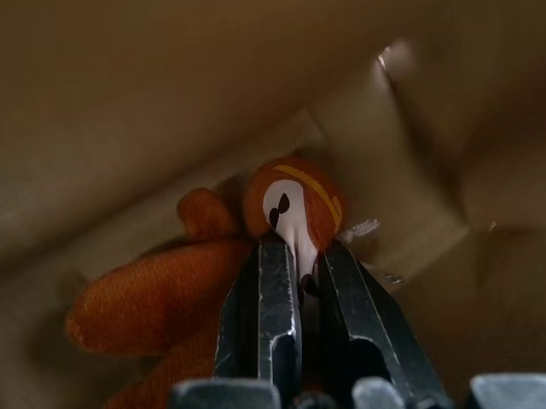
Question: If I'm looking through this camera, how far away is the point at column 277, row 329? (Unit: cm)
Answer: The camera is 6.2 cm from the point at column 277, row 329.

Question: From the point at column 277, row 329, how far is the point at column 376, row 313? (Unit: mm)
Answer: I'd say 20 mm.

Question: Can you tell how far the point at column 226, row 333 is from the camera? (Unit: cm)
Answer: Close to 6.3 cm.

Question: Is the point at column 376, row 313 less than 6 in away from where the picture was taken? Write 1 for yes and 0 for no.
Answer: 1

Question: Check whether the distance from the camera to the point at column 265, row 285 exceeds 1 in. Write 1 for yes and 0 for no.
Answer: 1

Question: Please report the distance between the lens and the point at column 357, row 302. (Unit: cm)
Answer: It's about 6.8 cm away.

